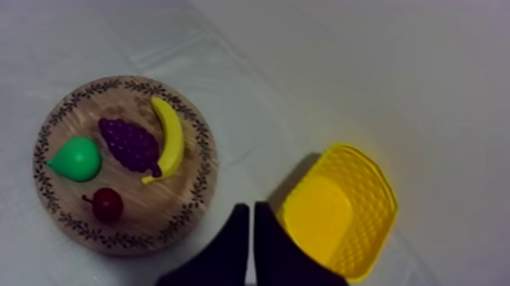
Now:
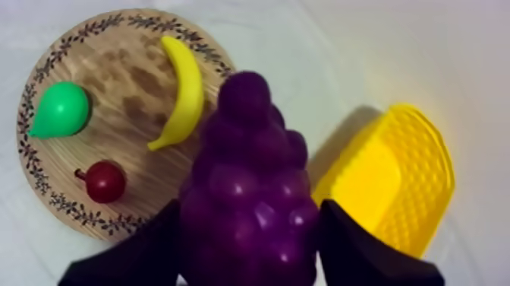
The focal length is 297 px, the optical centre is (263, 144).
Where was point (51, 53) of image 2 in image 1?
[64, 104]
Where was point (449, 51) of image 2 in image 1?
[378, 97]
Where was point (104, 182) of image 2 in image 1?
[107, 203]
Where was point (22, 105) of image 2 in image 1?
[38, 141]
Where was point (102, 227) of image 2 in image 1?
[102, 241]
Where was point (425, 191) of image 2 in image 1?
[373, 216]
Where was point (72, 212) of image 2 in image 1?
[77, 228]
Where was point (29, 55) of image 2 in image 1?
[45, 103]
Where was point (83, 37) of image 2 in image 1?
[90, 94]
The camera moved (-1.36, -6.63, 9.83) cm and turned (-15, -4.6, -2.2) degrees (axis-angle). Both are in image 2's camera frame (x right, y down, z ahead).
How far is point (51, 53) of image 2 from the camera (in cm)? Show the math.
Match in image 1: (64, 104)
Lens distortion: too large to triangulate
Depth by eye ≈ 30.8 cm
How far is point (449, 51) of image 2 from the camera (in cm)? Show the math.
Match in image 1: (378, 97)
Lens distortion: too large to triangulate
Depth by eye ≈ 34.3 cm
